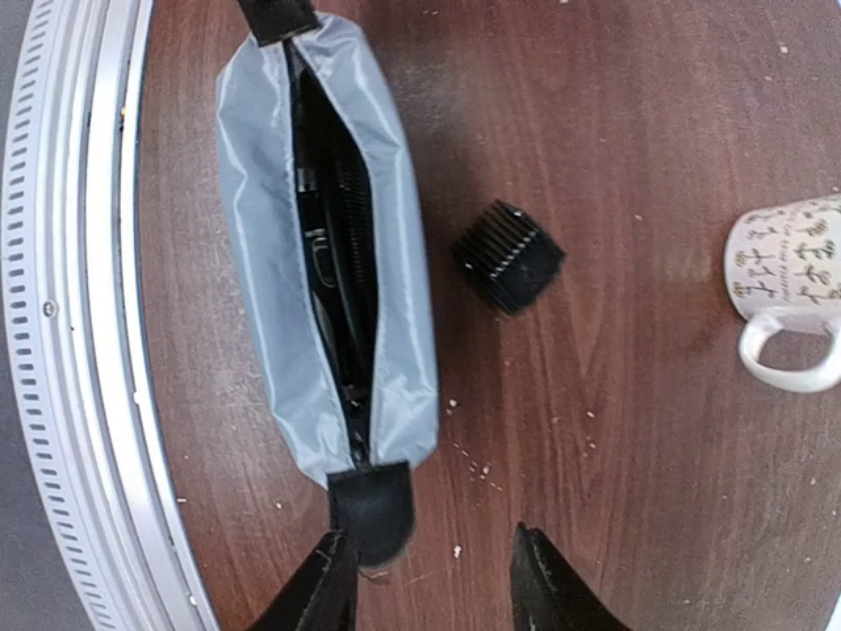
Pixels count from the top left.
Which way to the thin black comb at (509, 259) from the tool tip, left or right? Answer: right
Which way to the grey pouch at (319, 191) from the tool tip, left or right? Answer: left
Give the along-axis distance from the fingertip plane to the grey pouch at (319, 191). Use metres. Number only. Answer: 0.109
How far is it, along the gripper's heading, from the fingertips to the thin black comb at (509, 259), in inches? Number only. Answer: 6.8
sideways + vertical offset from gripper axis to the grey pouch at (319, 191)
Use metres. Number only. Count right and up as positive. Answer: [-0.044, 0.063]
